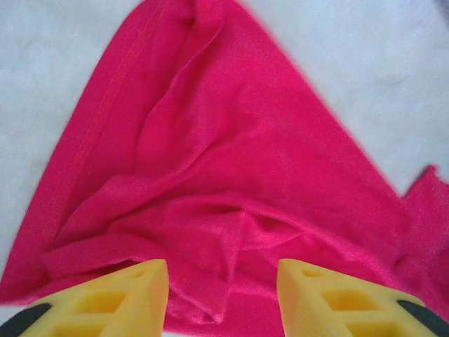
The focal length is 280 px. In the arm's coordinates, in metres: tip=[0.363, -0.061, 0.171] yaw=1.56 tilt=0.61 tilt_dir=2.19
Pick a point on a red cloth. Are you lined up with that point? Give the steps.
Red cloth: pixel (200, 158)
Where the gripper would land if lowered straight down: (133, 198)
Error right in the image ≈ 0.056 m
Error up in the image ≈ 0.029 m
Image right, in the arm's axes = (cos(yaw), sin(yaw)) = (cos(1.56), sin(1.56)) = (0.011, 1.000)
Image up, in the arm's axes = (-sin(yaw), cos(yaw)) = (-1.000, 0.011)
Move = error right × image right + error up × image up = 0.056 × (0.011, 1.000) + 0.029 × (-1.000, 0.011) = (-0.028, 0.056) m
Target = tip + move = (0.363, -0.061) + (-0.028, 0.056) = (0.335, -0.005) m
Length of the move = √((-0.028)² + 0.056²) = 0.063 m
Lined up (within 0.02 m)? 0.063 ≥ 0.02, so no
